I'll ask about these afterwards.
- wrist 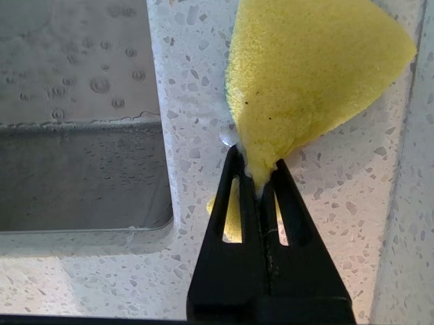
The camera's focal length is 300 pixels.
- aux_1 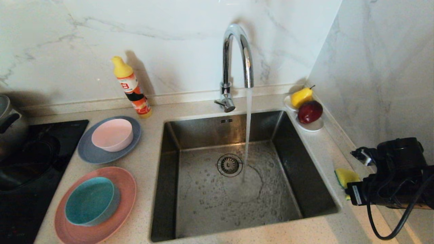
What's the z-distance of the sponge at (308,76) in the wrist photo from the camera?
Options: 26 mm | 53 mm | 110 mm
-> 110 mm
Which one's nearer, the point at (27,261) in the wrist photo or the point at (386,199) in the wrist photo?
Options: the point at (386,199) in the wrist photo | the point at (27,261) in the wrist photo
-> the point at (386,199) in the wrist photo
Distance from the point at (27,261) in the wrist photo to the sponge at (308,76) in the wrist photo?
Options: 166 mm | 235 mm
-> 166 mm
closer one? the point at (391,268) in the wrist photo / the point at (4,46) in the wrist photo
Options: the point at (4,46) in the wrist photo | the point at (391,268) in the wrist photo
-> the point at (391,268) in the wrist photo
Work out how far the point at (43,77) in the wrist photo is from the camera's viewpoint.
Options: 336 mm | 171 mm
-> 336 mm
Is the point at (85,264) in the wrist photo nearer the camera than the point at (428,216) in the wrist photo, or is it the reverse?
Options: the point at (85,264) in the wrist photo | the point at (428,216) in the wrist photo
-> the point at (428,216) in the wrist photo
